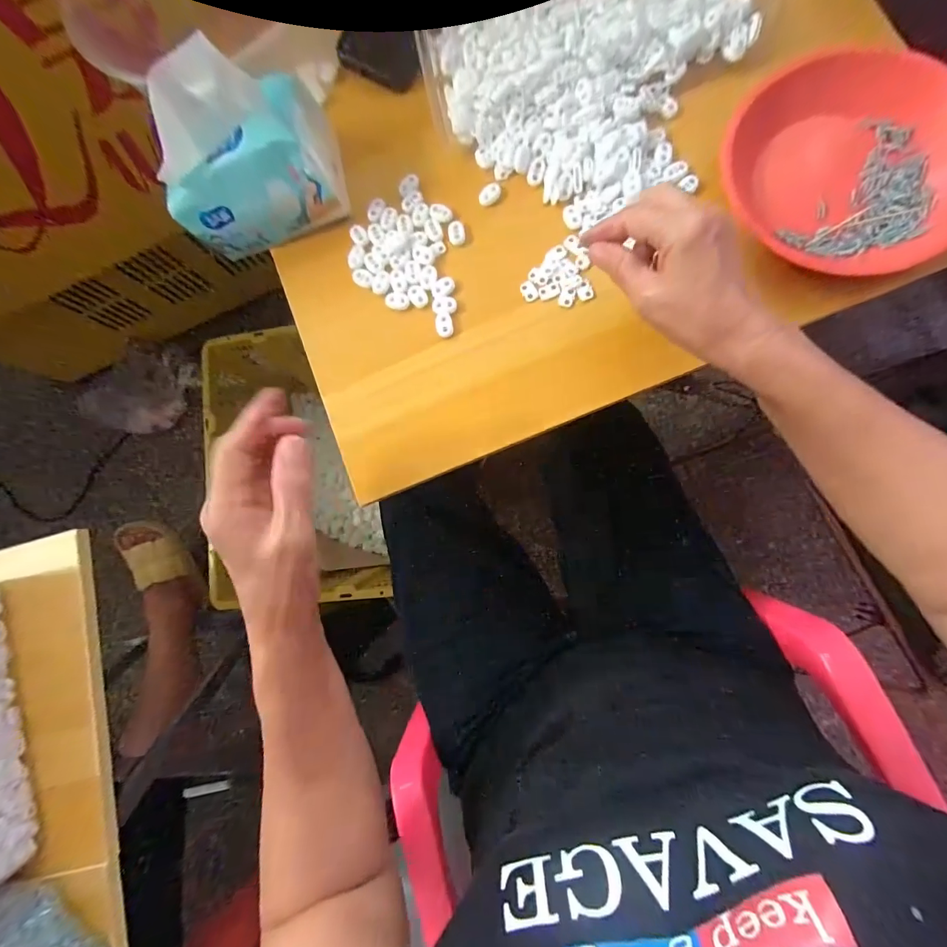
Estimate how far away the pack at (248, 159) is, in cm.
35.4
